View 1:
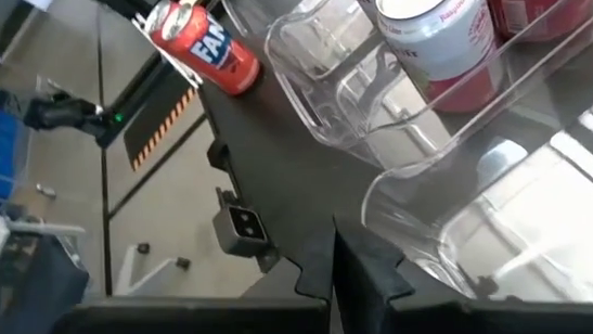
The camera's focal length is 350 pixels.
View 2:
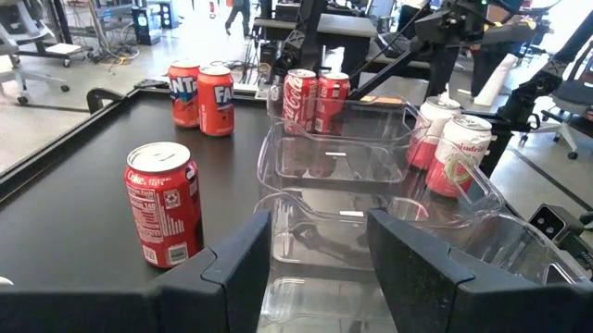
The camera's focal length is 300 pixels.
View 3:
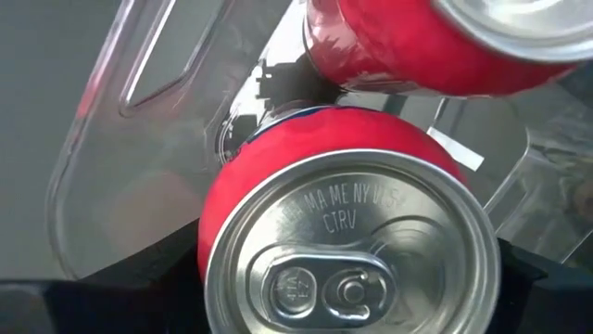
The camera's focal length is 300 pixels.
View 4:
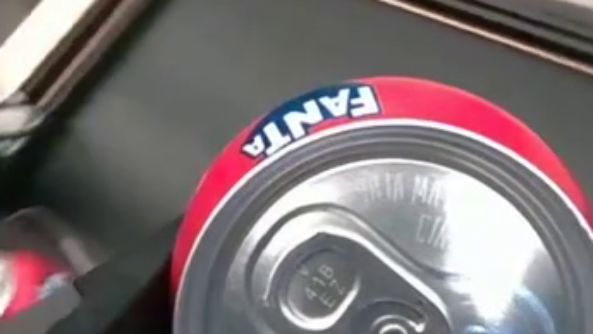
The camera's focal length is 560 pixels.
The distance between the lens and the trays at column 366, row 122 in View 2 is 0.64 meters.
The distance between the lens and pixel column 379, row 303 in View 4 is 0.07 meters.
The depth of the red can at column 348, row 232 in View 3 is 0.06 meters.
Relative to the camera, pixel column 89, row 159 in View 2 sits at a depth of 0.48 meters.
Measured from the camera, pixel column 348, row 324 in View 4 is 0.07 meters away.
